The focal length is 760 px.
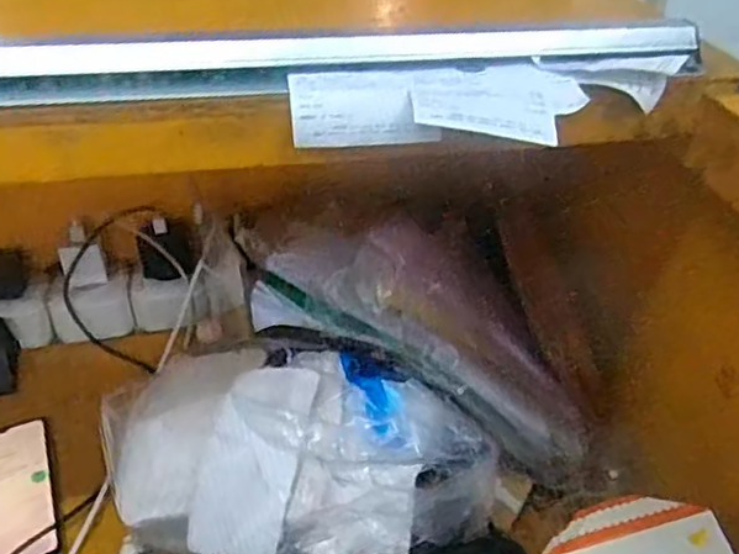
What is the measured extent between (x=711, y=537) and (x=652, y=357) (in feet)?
0.534

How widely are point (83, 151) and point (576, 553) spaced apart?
37.1cm

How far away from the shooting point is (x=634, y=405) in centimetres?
62.1

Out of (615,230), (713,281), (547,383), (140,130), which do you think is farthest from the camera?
(547,383)

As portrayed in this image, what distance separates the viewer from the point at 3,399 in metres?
0.767

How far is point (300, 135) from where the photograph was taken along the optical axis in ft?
1.319

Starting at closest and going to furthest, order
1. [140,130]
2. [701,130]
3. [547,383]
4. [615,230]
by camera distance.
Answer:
[140,130], [701,130], [615,230], [547,383]

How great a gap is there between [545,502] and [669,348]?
0.549ft

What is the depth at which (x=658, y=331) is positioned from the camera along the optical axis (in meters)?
0.586

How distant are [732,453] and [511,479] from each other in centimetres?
18.6

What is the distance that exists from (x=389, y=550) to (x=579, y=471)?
0.194 m

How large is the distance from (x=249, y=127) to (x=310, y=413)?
215 mm

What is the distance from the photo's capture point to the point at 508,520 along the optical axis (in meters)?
0.633

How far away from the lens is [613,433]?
647mm

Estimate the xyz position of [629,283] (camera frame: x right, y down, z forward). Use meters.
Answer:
(0.215, 0.005, 0.605)

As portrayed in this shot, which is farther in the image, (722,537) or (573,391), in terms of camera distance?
(573,391)

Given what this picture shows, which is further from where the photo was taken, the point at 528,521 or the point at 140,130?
the point at 528,521

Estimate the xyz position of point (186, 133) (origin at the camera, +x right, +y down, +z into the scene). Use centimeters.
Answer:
(-9.5, -7.6, 40.8)

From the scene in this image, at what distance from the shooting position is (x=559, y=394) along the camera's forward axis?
0.662 meters

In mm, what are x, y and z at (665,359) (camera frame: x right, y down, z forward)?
(236, 65, 583)

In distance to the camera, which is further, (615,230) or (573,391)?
(573,391)

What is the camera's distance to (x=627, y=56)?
43.3 centimetres

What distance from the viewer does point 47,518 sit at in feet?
2.158
